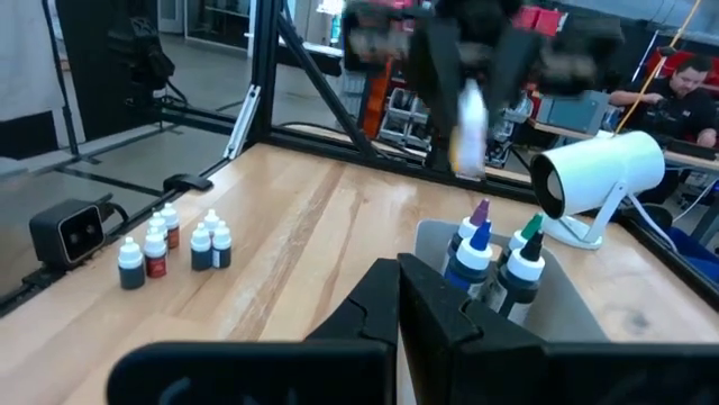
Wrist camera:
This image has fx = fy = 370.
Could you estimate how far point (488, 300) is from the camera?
about 12.9 inches

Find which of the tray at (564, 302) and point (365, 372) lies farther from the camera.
the tray at (564, 302)

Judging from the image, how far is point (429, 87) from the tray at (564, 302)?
about 8.9 inches

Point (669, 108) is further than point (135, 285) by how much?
about 79.7 inches

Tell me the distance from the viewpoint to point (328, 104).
about 26.6 inches

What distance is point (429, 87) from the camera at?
about 9.5 inches

